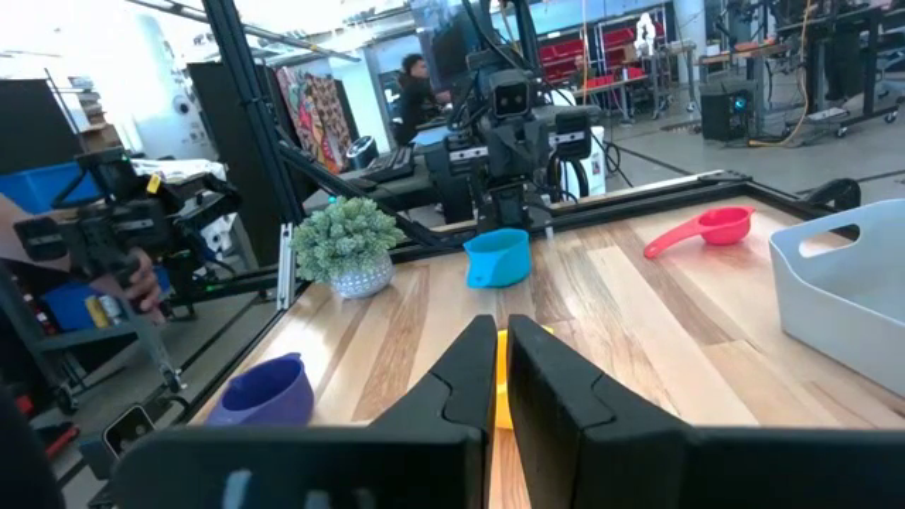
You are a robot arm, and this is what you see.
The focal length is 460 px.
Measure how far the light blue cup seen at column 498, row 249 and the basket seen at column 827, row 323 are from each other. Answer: 37.9 centimetres
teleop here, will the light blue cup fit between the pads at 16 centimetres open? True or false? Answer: true
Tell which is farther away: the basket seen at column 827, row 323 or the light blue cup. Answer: the light blue cup
